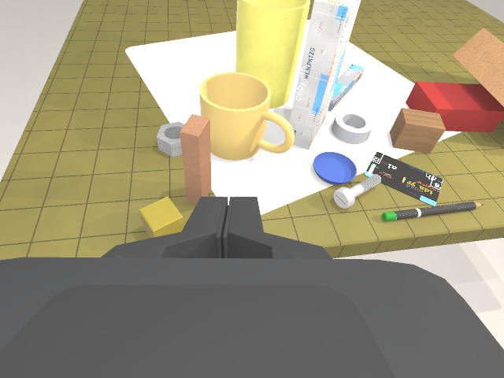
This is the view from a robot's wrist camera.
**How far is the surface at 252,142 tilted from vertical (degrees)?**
4

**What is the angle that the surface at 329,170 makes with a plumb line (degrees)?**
90

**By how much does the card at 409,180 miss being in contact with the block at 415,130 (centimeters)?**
2

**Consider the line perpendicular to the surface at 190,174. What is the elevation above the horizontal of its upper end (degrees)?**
0

